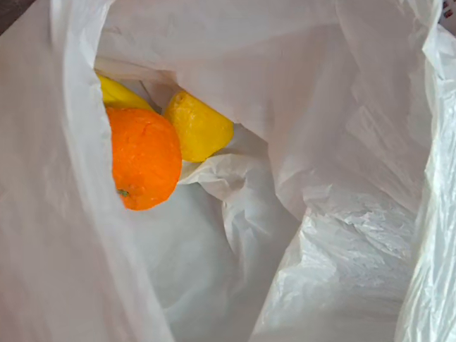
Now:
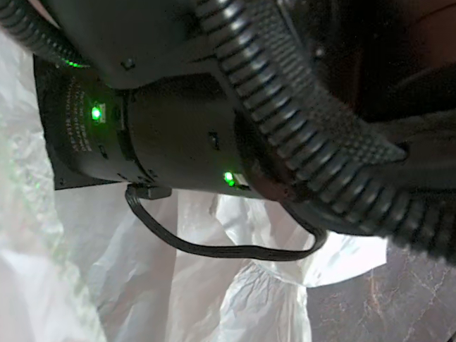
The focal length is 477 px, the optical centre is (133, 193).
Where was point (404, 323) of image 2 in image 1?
out of view
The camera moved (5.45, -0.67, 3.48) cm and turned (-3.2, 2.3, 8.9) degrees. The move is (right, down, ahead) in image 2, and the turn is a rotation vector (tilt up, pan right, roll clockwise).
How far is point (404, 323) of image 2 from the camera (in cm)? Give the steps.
In image 1: out of view, so can't triangulate
Depth by eye ≈ 43.3 cm
